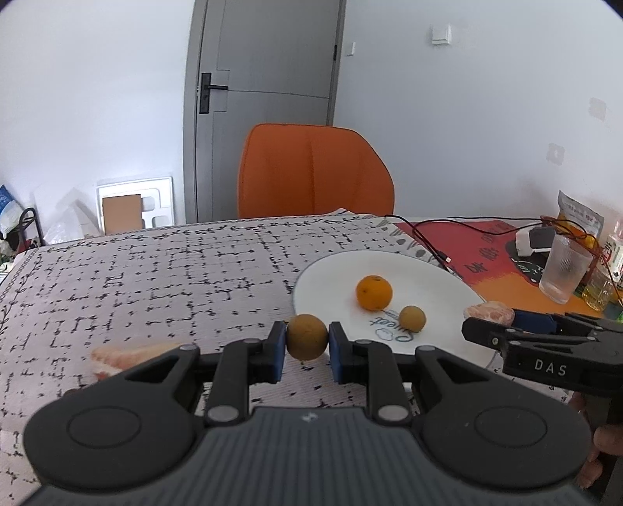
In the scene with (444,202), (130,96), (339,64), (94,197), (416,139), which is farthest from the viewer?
(339,64)

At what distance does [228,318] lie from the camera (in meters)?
0.265

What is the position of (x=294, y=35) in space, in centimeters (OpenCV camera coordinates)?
(-8.6, -126.6, 127.2)

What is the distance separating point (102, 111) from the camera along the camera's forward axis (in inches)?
42.68

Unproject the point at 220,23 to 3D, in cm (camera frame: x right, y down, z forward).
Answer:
(-47.0, -124.3, 109.1)

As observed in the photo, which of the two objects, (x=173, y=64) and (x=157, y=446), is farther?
(x=173, y=64)

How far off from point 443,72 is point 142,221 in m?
1.615

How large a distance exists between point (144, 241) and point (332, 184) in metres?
0.554

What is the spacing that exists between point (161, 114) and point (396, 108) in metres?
1.174

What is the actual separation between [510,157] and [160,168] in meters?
1.595

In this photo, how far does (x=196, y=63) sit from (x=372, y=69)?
901 mm

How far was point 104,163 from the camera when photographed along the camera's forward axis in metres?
1.223

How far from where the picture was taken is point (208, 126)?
4.491ft

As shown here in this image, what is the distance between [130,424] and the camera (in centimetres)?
4.8

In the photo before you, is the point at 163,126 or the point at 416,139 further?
the point at 163,126

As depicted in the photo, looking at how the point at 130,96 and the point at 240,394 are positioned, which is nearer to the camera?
the point at 240,394

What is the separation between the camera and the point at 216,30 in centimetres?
110.6

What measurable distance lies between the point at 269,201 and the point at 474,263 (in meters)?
0.463

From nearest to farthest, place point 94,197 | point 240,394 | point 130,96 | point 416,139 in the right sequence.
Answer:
point 240,394
point 416,139
point 130,96
point 94,197

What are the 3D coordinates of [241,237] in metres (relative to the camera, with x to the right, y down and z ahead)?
(-0.101, -0.034, 0.423)

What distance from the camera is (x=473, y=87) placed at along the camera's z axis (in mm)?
724

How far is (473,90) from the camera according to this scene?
0.731 metres

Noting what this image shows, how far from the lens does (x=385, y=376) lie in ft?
0.252
